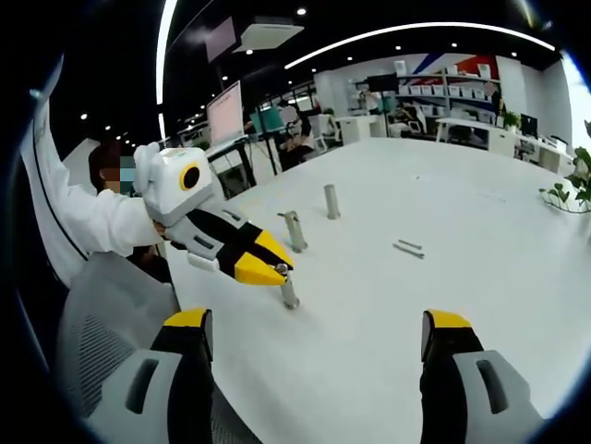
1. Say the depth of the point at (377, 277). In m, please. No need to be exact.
0.23
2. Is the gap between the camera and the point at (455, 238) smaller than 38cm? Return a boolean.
true
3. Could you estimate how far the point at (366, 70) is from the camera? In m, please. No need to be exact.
4.00
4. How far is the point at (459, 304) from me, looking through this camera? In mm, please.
161
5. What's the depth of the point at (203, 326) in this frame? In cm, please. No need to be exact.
8
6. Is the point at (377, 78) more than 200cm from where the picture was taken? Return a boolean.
true
